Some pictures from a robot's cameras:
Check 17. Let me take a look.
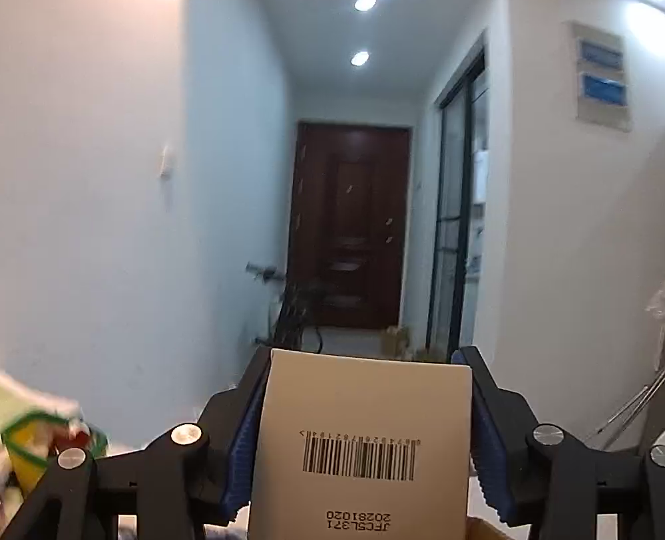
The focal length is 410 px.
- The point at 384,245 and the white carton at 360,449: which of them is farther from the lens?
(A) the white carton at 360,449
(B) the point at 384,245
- B
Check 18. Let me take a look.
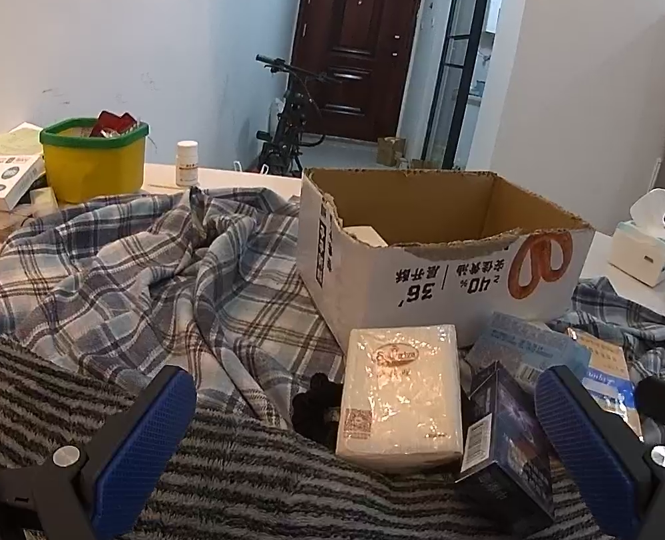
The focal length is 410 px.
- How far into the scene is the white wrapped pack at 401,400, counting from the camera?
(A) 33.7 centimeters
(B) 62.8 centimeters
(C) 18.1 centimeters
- C
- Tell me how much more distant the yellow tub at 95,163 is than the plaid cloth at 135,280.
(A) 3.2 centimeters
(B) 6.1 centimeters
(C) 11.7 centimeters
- C
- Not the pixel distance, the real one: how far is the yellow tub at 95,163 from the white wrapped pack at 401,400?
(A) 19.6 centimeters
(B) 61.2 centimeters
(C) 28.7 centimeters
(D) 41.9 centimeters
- D
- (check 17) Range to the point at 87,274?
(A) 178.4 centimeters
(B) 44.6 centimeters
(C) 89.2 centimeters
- C
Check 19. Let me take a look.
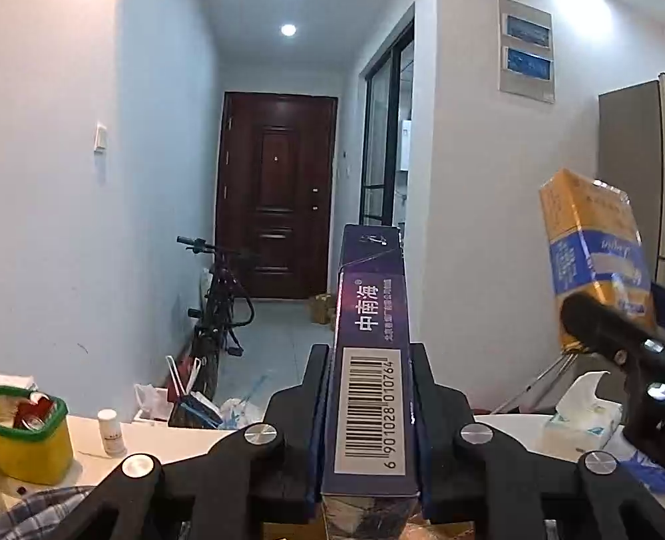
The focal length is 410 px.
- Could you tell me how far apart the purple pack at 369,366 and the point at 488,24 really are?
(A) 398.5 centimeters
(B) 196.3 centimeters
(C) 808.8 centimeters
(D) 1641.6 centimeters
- B
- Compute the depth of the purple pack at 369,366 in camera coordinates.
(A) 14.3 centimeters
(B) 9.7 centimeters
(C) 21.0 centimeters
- B
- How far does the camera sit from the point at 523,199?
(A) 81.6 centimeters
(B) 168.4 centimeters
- B
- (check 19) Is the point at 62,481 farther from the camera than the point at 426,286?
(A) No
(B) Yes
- A
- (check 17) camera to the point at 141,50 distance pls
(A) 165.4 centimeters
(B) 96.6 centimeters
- B
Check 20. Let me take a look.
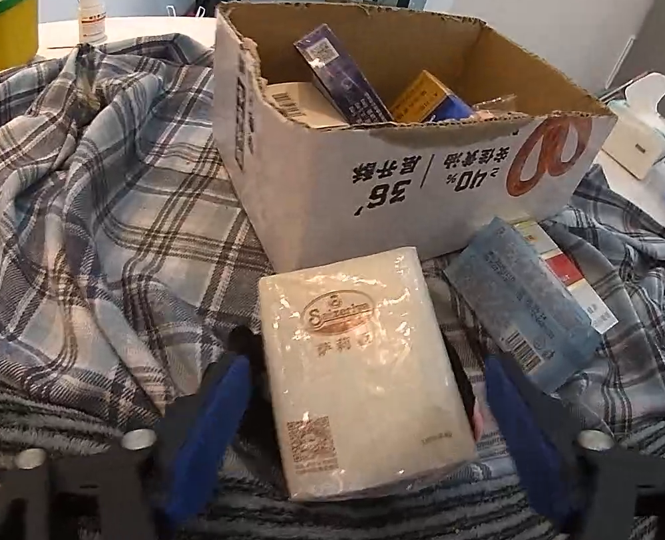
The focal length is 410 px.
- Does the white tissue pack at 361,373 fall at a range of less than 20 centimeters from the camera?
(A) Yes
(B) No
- A
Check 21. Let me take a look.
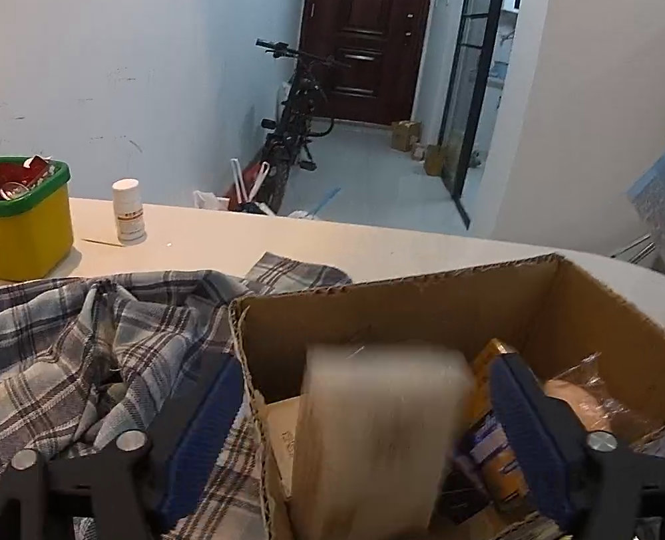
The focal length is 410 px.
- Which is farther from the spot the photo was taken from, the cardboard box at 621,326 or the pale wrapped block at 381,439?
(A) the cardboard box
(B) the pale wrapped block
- A
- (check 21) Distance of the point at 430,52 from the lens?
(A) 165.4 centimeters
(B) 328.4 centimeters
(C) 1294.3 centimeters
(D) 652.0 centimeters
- B
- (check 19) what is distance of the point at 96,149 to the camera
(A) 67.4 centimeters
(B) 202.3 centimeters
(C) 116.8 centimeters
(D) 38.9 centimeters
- C
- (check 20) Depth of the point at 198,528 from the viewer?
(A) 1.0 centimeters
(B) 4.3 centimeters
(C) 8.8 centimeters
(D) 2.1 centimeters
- C
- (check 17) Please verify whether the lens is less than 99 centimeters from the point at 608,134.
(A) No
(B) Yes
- A
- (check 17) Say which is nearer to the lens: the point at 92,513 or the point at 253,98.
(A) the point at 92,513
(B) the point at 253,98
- A
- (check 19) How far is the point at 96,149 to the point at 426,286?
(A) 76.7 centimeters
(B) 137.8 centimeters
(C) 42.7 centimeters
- B
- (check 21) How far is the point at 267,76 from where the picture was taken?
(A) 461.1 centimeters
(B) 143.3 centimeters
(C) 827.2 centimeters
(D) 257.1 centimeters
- D
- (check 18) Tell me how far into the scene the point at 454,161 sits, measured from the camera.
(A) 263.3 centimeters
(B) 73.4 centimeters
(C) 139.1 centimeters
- A
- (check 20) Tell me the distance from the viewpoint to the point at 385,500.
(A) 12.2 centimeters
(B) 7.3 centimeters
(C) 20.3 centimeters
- A
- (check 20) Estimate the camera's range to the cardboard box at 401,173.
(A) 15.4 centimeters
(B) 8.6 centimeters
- A
